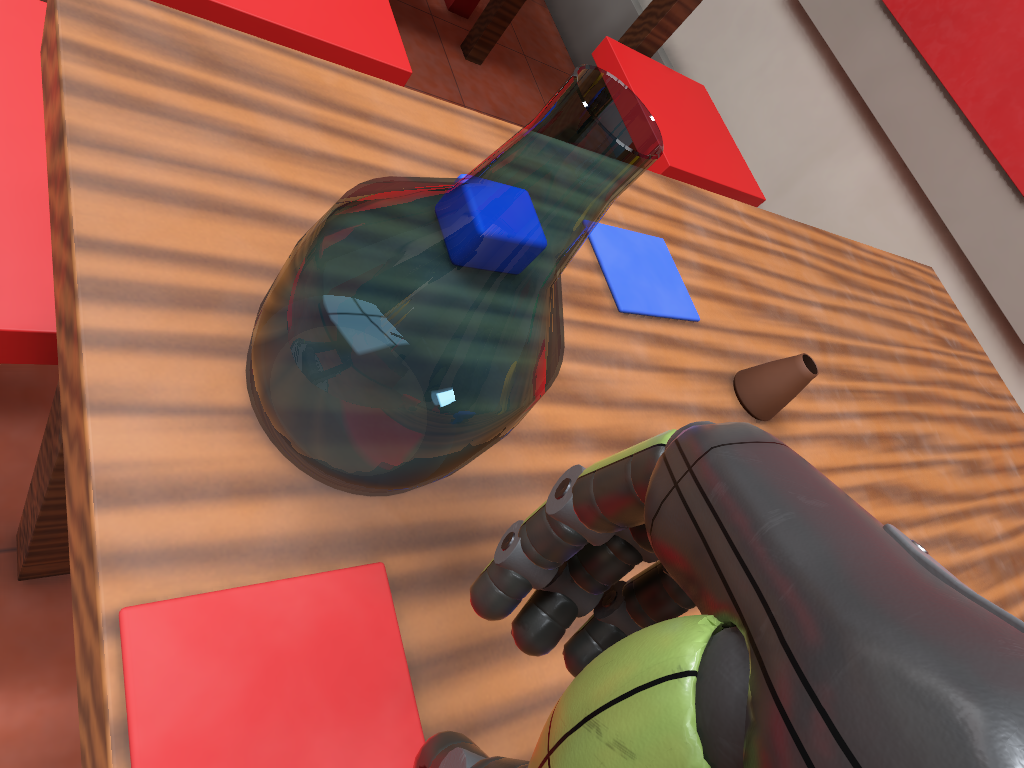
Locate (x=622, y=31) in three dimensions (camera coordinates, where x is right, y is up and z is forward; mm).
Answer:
(381, 1215, 2339)

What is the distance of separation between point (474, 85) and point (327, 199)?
6.109ft

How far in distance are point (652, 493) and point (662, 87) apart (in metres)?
1.552

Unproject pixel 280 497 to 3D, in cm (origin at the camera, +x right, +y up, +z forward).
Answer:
(-8.6, -4.2, 25.2)

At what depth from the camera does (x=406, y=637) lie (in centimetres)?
25.5

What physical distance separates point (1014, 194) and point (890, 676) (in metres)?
1.821

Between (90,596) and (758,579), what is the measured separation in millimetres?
207

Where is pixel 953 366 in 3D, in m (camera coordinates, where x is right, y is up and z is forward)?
(0.546, 0.022, 0.839)

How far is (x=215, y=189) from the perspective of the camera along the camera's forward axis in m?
0.302

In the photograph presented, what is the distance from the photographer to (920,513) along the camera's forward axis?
1.895 ft

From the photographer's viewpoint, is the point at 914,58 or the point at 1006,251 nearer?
the point at 1006,251

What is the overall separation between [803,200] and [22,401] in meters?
1.847

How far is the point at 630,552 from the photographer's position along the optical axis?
0.188 m

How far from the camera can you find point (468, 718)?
25.5 centimetres

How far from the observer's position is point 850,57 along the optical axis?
175.5 centimetres

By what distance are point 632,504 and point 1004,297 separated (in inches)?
67.83

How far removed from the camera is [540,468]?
1.111 ft

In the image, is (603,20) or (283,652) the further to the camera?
(603,20)

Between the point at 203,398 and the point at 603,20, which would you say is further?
the point at 603,20

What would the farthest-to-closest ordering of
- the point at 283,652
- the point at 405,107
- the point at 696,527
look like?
1. the point at 405,107
2. the point at 283,652
3. the point at 696,527

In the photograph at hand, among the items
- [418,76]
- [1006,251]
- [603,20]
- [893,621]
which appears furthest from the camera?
[603,20]

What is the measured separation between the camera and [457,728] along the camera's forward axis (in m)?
0.250

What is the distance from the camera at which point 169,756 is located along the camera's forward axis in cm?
19.3
